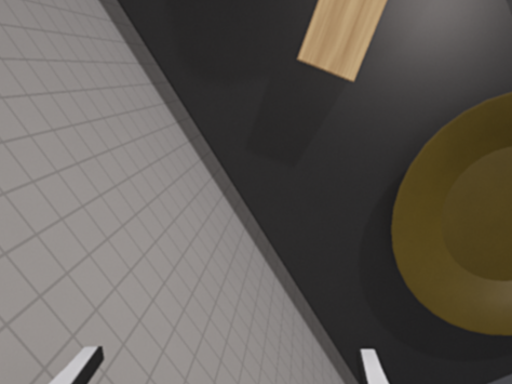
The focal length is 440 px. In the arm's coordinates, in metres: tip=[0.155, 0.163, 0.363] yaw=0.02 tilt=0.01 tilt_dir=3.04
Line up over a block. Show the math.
Block: pixel (345, 18)
Where the gripper would land: (278, 173)
Gap right in the image ≈ 0.054 m
Gap up in the image ≈ 0.125 m
Image right, in the arm's axes = (cos(yaw), sin(yaw)) = (cos(0.02), sin(0.02)) = (1.000, 0.020)
Image up, in the arm's axes = (-sin(yaw), cos(yaw)) = (-0.020, 1.000)
Move = gap right · image right + gap up · image up = 0.054 · (1.000, 0.020) + 0.125 · (-0.020, 1.000) = (0.051, 0.126) m
Goal = tip + move = (0.155, 0.163) + (0.051, 0.126) = (0.206, 0.289) m
Length of the move = √(0.051² + 0.126²) = 0.136 m
Lined up before the move (within 0.02 m)? 0.136 ≥ 0.02, so no
